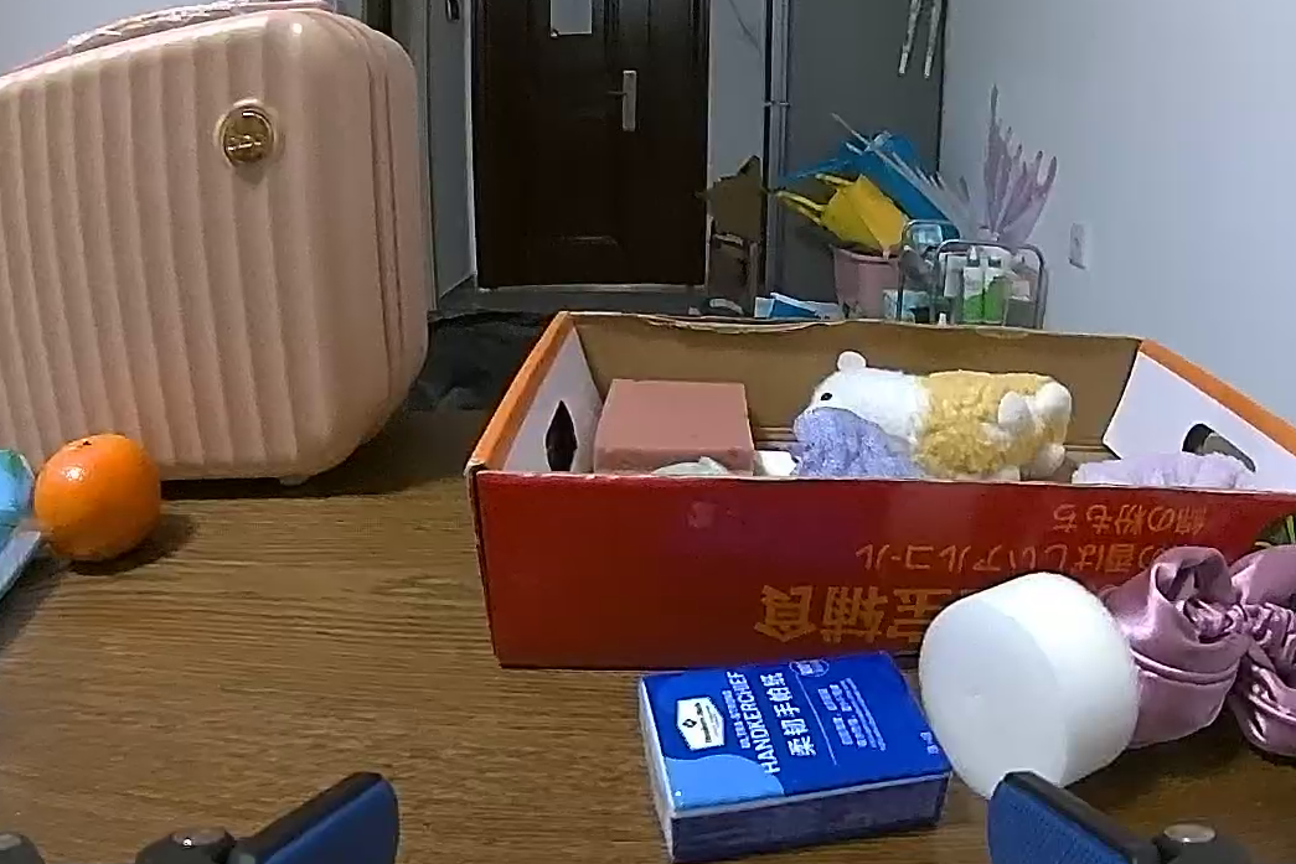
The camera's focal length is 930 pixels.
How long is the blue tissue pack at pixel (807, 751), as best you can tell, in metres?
0.074

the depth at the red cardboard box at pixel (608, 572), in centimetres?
28.7

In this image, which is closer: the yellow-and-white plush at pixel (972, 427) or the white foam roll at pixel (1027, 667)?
white foam roll

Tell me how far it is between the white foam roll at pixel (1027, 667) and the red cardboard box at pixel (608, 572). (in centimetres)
13.0

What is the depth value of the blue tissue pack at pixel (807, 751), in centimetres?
23.0

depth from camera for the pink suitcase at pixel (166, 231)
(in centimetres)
36.4

